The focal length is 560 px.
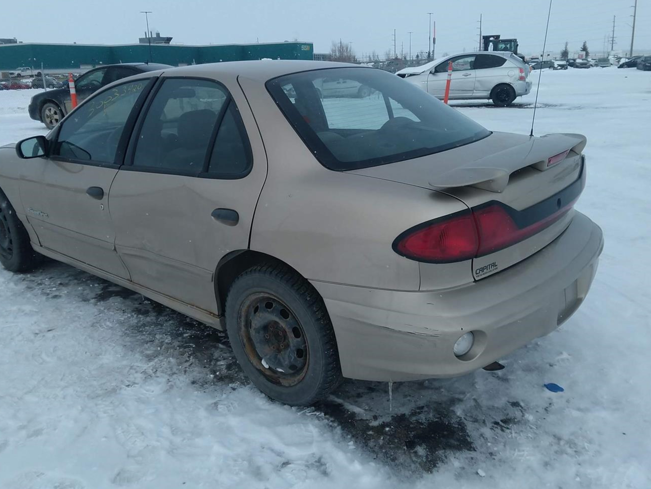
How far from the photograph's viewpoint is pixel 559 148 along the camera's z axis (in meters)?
2.57

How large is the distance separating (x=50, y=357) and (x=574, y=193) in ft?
9.62

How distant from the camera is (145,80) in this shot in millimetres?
3308

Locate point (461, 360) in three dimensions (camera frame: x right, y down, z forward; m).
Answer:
(0.53, 0.45, 2.18)

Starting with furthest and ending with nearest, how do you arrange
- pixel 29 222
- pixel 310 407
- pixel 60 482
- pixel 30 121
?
pixel 30 121, pixel 29 222, pixel 310 407, pixel 60 482

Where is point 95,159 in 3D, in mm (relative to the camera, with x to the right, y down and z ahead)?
(-1413, -524, 3416)

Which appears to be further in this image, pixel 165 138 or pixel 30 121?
pixel 30 121

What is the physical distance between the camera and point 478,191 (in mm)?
2173

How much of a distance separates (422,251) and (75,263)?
2.68m

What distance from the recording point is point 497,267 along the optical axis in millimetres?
2260

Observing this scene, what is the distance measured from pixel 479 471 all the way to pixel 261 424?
96 cm

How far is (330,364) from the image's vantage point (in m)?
2.43

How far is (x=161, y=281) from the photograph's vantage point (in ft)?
10.2

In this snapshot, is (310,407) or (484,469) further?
(310,407)

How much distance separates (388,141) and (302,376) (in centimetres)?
118

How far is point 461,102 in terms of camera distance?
55.4 feet

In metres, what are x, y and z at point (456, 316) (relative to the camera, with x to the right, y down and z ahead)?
(0.50, 0.27, 2.11)

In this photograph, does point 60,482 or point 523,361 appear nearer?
point 60,482

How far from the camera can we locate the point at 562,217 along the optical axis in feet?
8.75

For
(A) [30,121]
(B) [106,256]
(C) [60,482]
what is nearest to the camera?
(C) [60,482]

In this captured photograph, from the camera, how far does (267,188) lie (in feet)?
8.12

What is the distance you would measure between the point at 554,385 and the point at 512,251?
2.91ft

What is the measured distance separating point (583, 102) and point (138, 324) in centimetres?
1544
